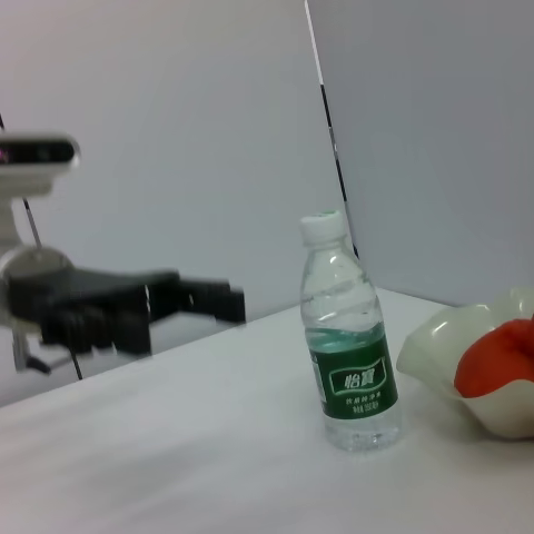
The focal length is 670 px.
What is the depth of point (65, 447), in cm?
63.3
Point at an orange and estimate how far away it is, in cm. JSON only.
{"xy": [514, 362], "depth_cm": 46.1}
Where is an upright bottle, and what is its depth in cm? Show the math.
Location: (354, 346)
Endpoints: (321, 214), (368, 449)
Size in pixels = sqrt((368 - 321)**2 + (449 - 214)**2) = 240 px
Actual size ~ 17.7 cm
Distance from the camera = focal length * actual size / size in pixels = 670 * 17.7 / 240 = 49.4 cm
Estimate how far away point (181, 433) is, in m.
0.607
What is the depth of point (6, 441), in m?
0.680
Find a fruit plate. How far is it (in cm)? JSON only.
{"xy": [442, 350], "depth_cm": 56.5}
